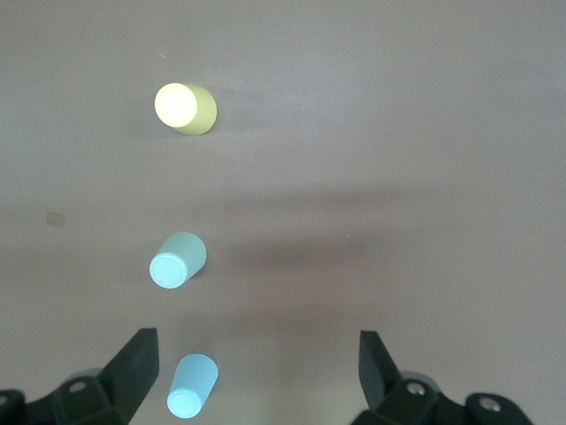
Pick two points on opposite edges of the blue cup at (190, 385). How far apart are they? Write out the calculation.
Physical size ≈ 6.7 cm
Endpoints: (172, 380), (210, 392)
Apparent size = sqrt((210 - 172)^2 + (392 - 380)^2) = 40 px
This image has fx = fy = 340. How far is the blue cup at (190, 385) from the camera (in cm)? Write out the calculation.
Distance = focal length * physical size / apparent size = 340 * 6.7 / 40 = 57.0 cm
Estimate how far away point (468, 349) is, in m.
0.611
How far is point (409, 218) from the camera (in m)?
0.562
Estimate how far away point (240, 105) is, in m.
0.529
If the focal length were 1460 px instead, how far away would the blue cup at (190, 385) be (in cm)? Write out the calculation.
Distance = focal length * physical size / apparent size = 1460 * 6.7 / 40 = 244.6 cm
